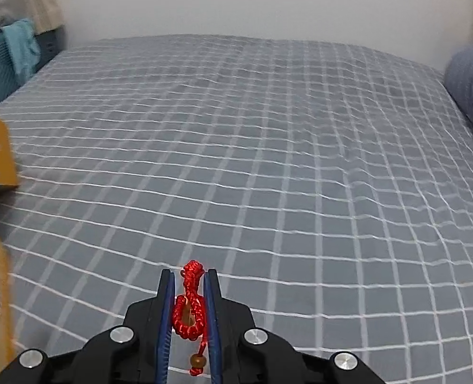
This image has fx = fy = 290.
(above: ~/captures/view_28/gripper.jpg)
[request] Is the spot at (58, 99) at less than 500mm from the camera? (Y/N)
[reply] N.
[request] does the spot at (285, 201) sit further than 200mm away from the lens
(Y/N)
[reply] Y.
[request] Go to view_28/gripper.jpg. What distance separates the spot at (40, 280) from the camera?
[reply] 266mm.
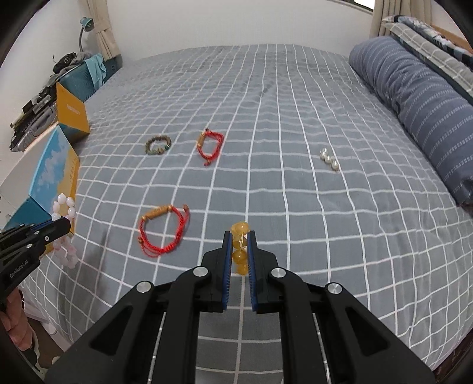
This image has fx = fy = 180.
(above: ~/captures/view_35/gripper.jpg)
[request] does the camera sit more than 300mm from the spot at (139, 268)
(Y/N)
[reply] N.
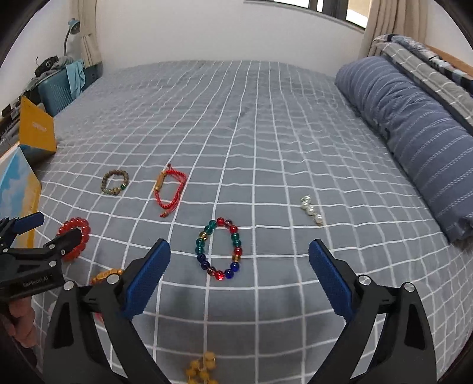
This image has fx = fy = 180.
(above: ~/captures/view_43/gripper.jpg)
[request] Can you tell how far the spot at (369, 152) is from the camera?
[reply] 396mm.
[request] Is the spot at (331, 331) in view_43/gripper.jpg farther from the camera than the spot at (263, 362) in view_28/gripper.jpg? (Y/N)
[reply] Y.
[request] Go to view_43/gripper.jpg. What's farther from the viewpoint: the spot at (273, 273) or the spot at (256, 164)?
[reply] The spot at (256, 164).
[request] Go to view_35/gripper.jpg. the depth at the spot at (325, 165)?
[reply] 271mm.
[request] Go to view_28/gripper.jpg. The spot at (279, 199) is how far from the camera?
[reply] 401mm.
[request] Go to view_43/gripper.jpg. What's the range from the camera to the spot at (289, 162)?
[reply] 327mm.
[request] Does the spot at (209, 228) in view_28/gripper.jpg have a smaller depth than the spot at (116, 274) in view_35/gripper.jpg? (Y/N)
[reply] N.
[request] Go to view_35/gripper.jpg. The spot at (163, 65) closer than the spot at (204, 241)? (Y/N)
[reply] N.
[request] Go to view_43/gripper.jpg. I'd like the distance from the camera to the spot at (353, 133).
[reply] 465mm.
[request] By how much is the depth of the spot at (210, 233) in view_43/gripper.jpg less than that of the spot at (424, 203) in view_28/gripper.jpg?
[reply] 202mm.
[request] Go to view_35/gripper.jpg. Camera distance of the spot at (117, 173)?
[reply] 281mm.
